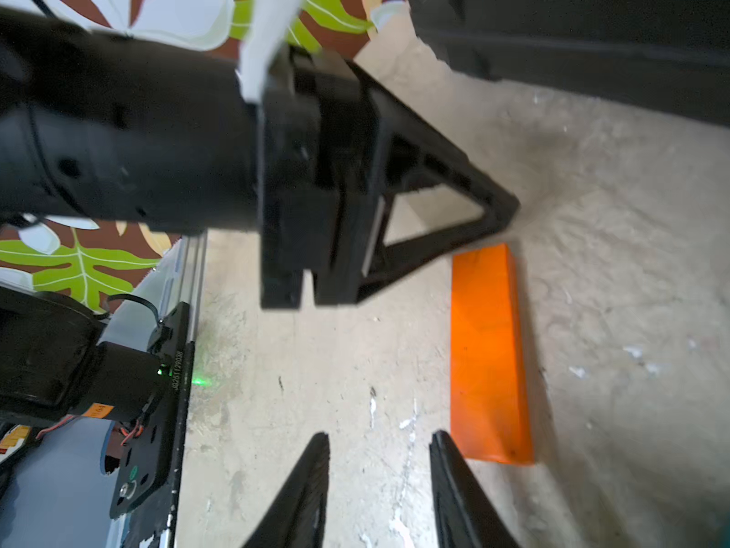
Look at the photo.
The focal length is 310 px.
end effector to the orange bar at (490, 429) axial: 2 cm.
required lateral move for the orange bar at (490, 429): Right.
